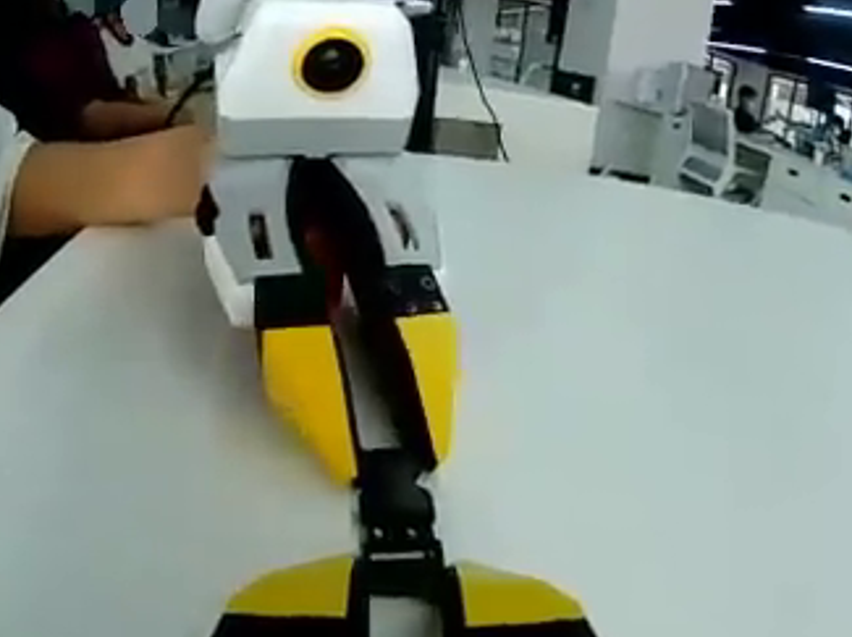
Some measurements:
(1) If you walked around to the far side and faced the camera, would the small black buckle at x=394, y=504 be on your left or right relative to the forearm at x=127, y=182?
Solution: left
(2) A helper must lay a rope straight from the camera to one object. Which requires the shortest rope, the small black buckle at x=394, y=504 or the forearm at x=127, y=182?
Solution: the small black buckle
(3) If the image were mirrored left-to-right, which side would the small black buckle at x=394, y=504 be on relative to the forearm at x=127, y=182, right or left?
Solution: left
